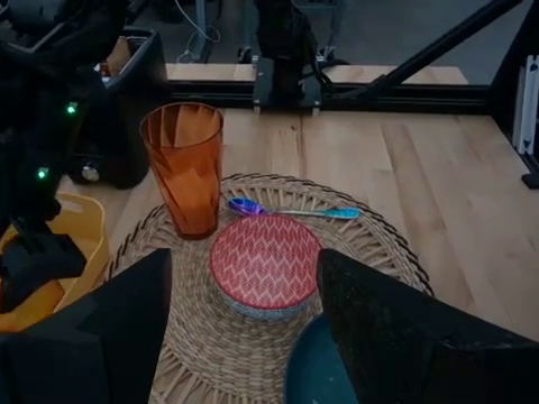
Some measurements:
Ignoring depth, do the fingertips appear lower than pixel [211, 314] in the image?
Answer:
No.
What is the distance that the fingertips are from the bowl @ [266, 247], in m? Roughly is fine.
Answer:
Approximately 0.29 metres.
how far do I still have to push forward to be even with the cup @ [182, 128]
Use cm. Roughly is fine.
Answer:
Approximately 34 centimetres.
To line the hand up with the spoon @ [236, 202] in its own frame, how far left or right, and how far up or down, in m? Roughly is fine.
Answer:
Right by 0.01 metres; down by 0.11 metres.
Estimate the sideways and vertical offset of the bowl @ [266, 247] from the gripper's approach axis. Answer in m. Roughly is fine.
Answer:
Right by 0.04 metres; down by 0.12 metres.
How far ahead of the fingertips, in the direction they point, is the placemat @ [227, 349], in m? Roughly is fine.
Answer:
Approximately 0.21 metres.
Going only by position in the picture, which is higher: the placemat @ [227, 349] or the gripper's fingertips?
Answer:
The gripper's fingertips.
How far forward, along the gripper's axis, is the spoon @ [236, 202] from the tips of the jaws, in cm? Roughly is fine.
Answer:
Approximately 37 centimetres.
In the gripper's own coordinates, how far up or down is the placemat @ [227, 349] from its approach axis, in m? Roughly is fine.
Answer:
Down by 0.21 metres.
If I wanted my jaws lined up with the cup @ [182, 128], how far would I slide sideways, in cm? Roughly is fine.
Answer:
Left by 5 centimetres.
